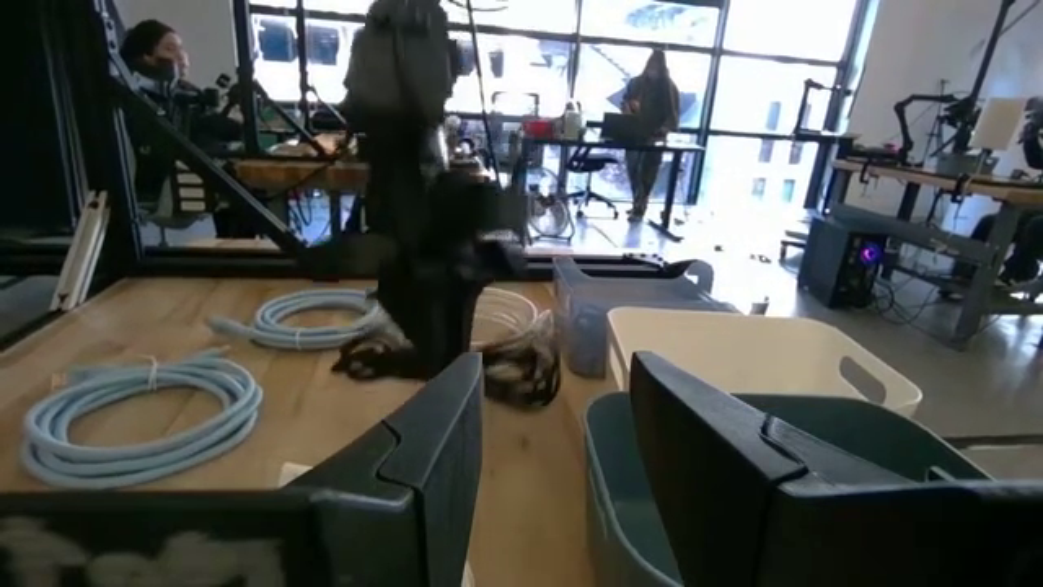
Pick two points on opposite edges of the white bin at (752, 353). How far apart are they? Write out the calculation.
Actual span ≈ 20.7 cm
Edges: (609, 343), (896, 371)
Apparent span = √((896 − 609)² + (371 − 343)²) = 288 px
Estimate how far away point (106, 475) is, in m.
0.323
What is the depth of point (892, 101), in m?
3.835
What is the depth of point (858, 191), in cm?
347.6
